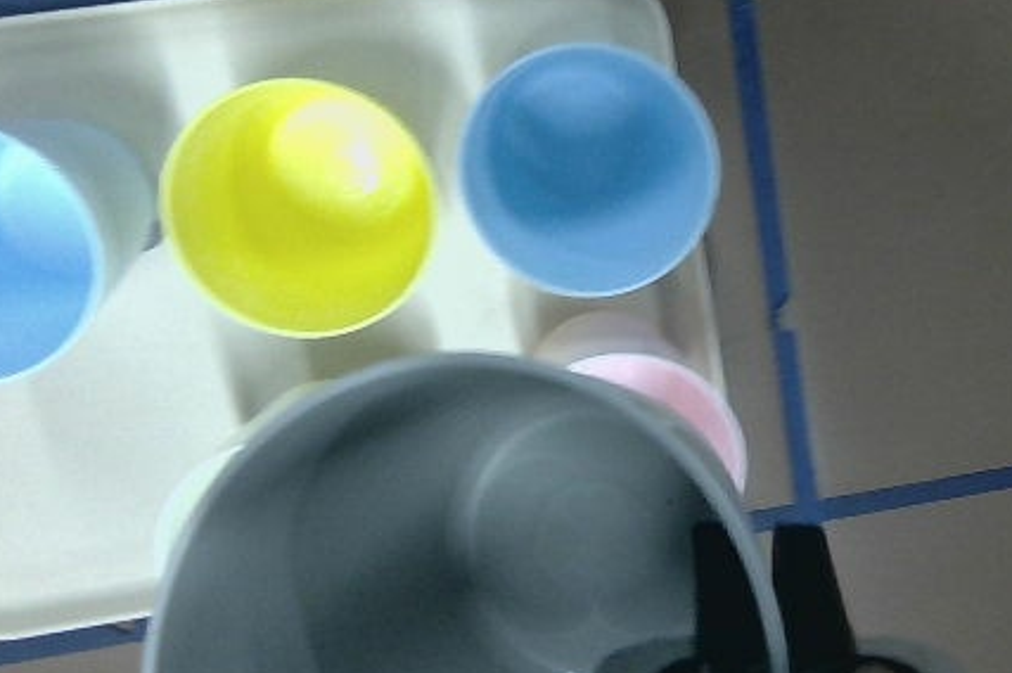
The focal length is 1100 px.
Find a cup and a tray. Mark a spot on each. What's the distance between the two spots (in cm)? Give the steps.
Cup: pixel (588, 148), depth ≈ 37.0 cm
Tray: pixel (41, 477), depth ≈ 38.6 cm
Difference in the image plane ≈ 22.6 cm
Depth difference = 38.6 - 37.0 = 1.6 cm
Straight-line distance = √(difference in the image plane² + depth difference²) = √(22.6² + 1.6²) = 22.7 cm
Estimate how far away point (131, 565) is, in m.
0.397
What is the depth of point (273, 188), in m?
0.369
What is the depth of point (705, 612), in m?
0.132
